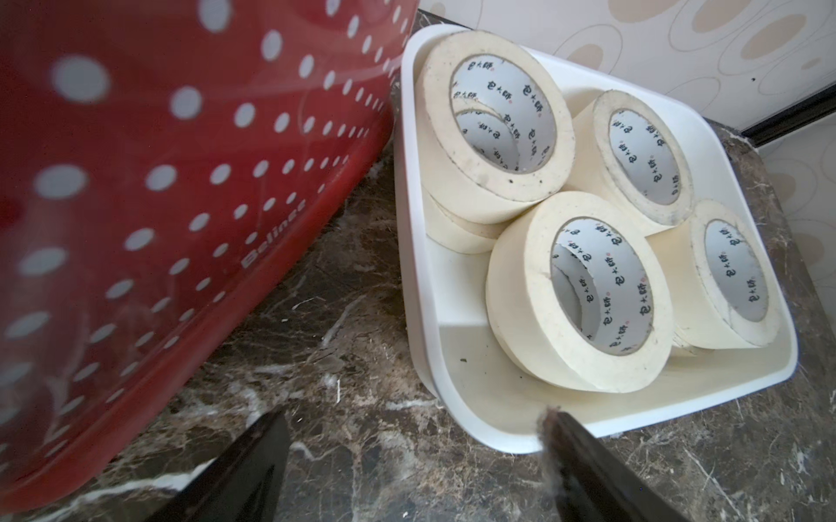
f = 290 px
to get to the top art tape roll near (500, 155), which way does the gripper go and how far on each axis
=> right by 65 millimetres, then up by 54 millimetres, then forward by 169 millimetres
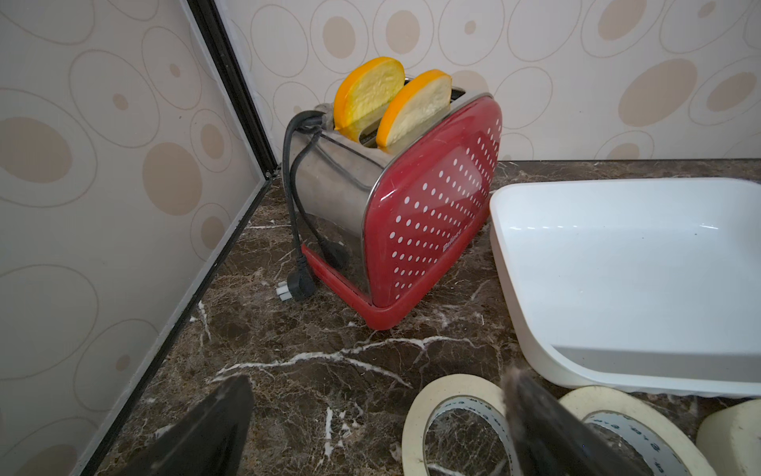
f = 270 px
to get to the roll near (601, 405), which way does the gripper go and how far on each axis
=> right by 195 millimetres, then down by 139 millimetres, then forward by 83 millimetres
